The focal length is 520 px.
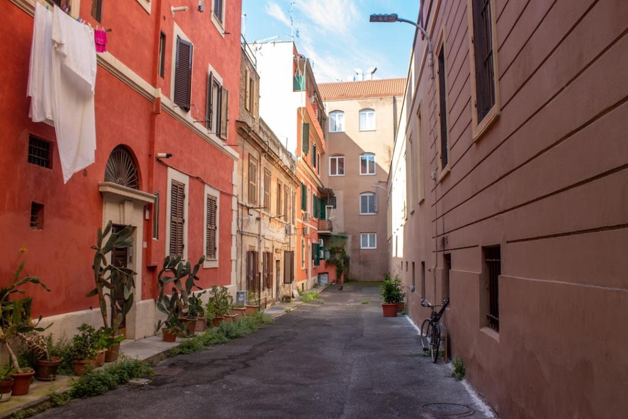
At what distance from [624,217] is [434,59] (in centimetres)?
815

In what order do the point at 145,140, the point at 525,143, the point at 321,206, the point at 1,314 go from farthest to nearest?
the point at 321,206
the point at 145,140
the point at 1,314
the point at 525,143

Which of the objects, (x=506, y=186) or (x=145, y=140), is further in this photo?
(x=145, y=140)

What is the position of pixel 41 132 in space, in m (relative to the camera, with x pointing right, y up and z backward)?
(-3.67, 1.03, -7.01)

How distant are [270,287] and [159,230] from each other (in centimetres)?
1013

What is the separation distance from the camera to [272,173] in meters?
21.4

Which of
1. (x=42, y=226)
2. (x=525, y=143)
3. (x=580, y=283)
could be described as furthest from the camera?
(x=42, y=226)

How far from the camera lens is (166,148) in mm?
11094

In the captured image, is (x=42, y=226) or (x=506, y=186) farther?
(x=42, y=226)

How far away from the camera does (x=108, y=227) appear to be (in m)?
7.89

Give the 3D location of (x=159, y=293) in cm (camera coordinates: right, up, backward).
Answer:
(-312, -170, -1052)

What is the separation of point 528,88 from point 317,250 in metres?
30.5

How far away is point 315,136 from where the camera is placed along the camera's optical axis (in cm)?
3347

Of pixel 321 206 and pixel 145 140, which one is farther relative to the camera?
pixel 321 206

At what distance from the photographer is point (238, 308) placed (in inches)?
558

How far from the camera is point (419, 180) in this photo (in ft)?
42.4

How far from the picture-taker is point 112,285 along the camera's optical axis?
778 cm

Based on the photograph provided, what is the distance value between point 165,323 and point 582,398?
330 inches

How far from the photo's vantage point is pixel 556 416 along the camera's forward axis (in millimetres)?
3676

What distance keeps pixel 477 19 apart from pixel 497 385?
4313mm

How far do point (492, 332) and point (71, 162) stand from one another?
5832 mm

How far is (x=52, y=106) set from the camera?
22.0 feet

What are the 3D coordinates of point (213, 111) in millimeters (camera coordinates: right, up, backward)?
(-2715, 2625, -14000)
